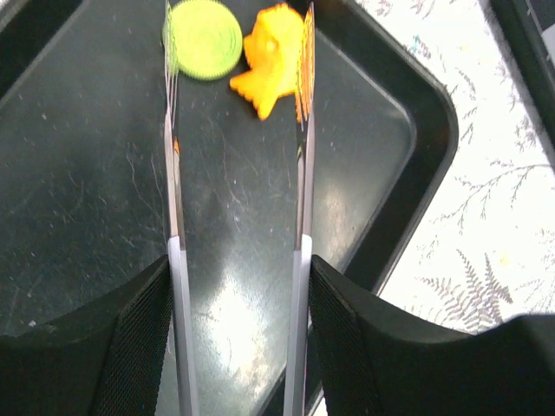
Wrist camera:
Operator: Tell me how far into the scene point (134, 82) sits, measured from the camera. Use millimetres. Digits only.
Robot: 197
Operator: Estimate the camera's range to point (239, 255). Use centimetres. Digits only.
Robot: 21.9
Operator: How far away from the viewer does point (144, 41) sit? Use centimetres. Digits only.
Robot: 19.9
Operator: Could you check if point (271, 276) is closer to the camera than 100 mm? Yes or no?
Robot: no
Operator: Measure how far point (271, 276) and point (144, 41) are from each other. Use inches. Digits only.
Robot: 6.0
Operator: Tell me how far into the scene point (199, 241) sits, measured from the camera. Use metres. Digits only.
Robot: 0.210
